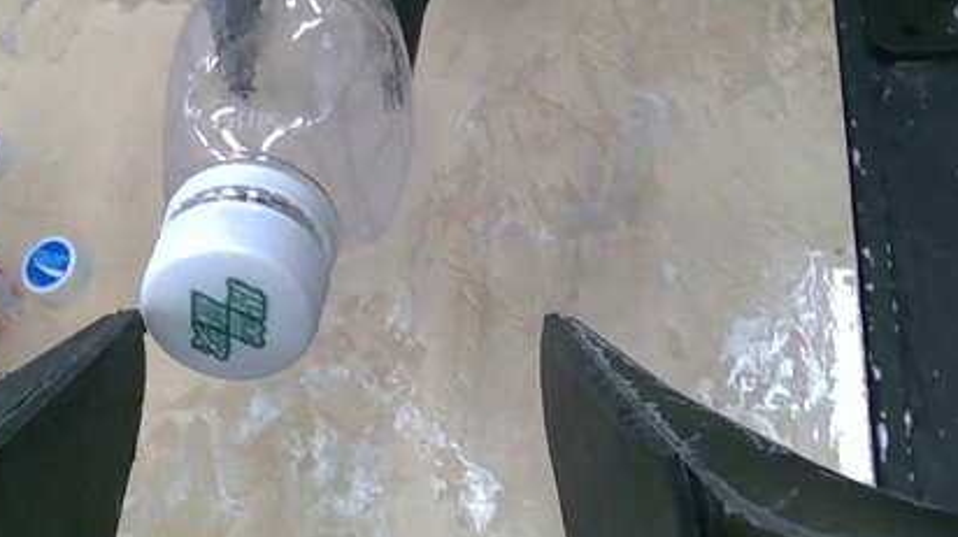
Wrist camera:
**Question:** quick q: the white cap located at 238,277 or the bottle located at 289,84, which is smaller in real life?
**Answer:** the white cap

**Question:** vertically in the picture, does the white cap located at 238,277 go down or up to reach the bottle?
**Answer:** up

